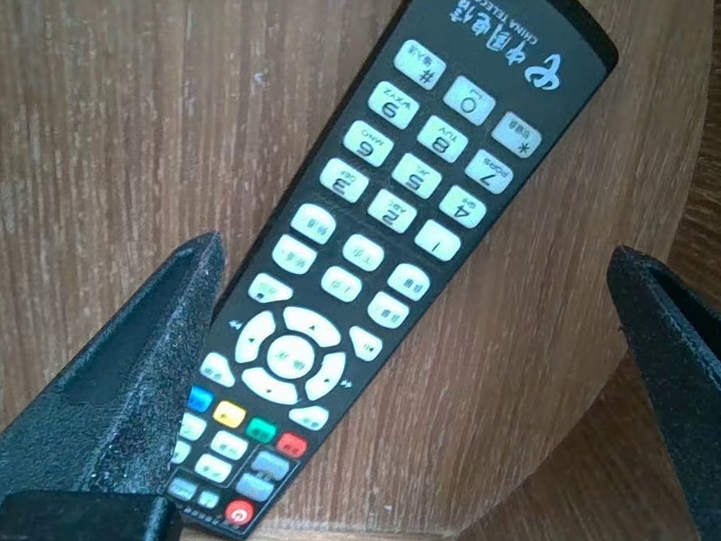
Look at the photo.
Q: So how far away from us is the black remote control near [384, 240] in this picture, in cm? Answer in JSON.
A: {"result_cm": 13.1}
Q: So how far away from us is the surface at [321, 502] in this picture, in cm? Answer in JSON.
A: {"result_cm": 18.7}
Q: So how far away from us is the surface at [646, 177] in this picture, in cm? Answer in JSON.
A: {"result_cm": 15.1}
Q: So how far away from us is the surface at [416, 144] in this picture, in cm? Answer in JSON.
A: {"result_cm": 12.1}
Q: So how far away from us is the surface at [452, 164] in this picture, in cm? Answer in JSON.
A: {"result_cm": 12.2}
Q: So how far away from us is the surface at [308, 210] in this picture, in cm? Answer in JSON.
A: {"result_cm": 12.9}
